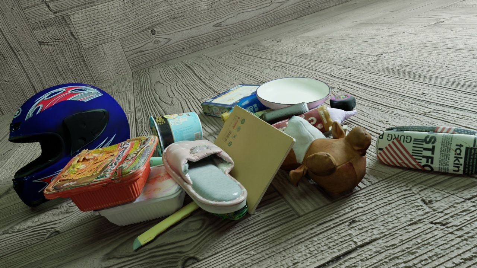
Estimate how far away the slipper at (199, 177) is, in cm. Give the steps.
Opposite edges: (177, 142), (240, 209)
True size across the line of sight ≈ 16.9 cm
Size in pixels = √((240 − 177)² + (209 − 142)²) = 92 px
Focal length ≈ 340 px
Depth = focal length × true size ÷ size in pixels = 340 × 16.9 ÷ 92 = 62.5 cm
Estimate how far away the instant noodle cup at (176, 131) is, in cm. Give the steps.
Opposite edges: (153, 134), (200, 121)
True size across the line of sight ≈ 13.2 cm
Size in pixels = √((200 − 153)² + (134 − 121)²) = 49 px
Depth = focal length × true size ÷ size in pixels = 340 × 13.2 ÷ 49 = 91.6 cm
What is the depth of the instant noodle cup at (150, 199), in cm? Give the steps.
Opposite edges: (97, 214), (162, 164)
True size across the line of sight ≈ 16.1 cm
Size in pixels = √((162 − 97)² + (214 − 164)²) = 82 px
Depth = focal length × true size ÷ size in pixels = 340 × 16.1 ÷ 82 = 66.8 cm
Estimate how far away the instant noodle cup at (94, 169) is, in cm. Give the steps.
Opposite edges: (43, 192), (150, 166)
True size across the line of sight ≈ 20.6 cm
Size in pixels = √((150 − 43)² + (192 − 166)²) = 110 px
Depth = focal length × true size ÷ size in pixels = 340 × 20.6 ÷ 110 = 63.7 cm
